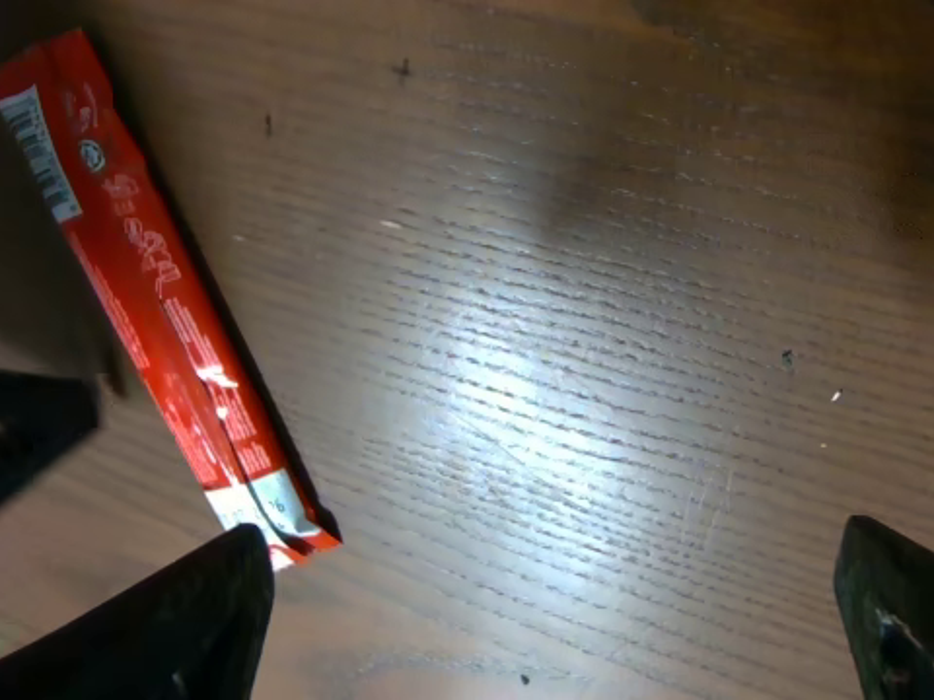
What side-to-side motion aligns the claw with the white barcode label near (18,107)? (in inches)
About 5.2 in to the left.
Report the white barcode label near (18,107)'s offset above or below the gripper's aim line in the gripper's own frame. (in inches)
It's 2.4 in up in the gripper's frame.
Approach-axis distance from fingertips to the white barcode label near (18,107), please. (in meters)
It's 0.094 m.
